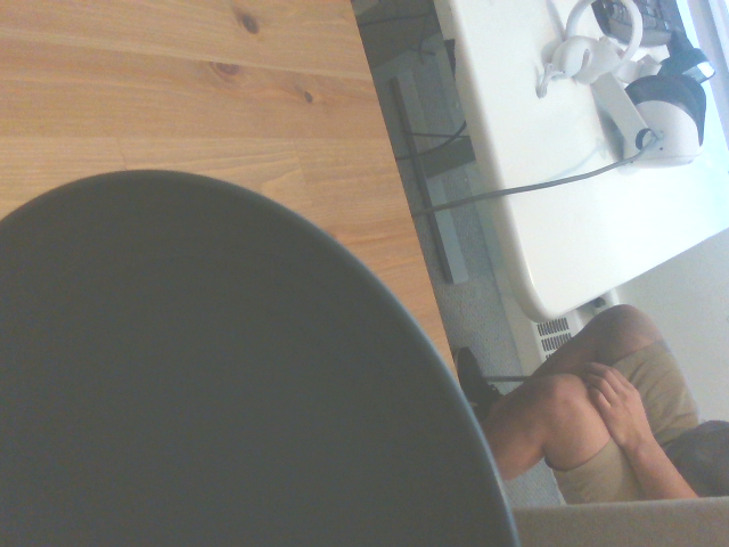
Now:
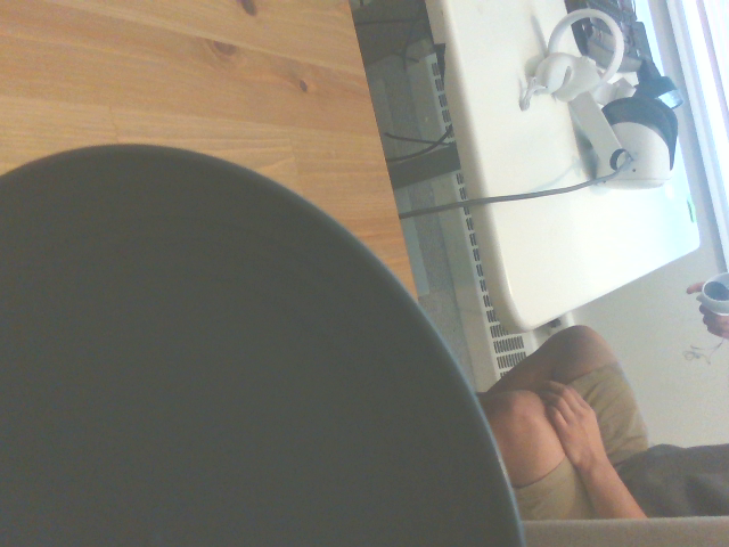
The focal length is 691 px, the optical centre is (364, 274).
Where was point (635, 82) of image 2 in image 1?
[663, 56]
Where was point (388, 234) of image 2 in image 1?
[401, 234]
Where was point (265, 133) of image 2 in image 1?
[272, 148]
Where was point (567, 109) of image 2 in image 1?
[590, 91]
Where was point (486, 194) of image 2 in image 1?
[502, 186]
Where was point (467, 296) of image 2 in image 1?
[507, 281]
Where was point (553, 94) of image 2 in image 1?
[572, 77]
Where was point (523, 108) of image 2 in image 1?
[540, 96]
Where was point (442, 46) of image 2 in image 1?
[452, 41]
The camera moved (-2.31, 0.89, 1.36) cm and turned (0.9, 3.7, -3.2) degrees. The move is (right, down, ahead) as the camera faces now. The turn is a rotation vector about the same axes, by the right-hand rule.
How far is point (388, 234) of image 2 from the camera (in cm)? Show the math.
In image 1: (401, 234)
Lens distortion: small
With the camera's turn undone = (401, 234) rotated by (-0.9, -3.7, 3.2) degrees = (358, 246)
Disparity in x = 358 − 388 = -30 px
Pixels from centre = 358 − 364 = -6 px
Depth = (focal length × move right − pixels from centre × move ahead) ÷ disparity = (691 × (-2.31) − (-6) × 1.36) ÷ (-30) = (-1596.21 − (-8.16)) ÷ (-30) = -1588.05 ÷ (-30) = 52.9 cm
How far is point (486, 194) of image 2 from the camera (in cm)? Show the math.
In image 1: (502, 186)
Lens distortion: small
With the camera's turn undone = (502, 186) rotated by (-0.9, -3.7, 3.2) degrees = (460, 204)
Disparity in x = 460 − 486 = -26 px
Pixels from centre = 460 − 364 = 96 px
Depth = (focal length × move right − pixels from centre × move ahead) ÷ disparity = (691 × (-2.31) − 96 × 1.36) ÷ (-26) = (-1596.21 − 130.56) ÷ (-26) = -1726.77 ÷ (-26) = 66.4 cm
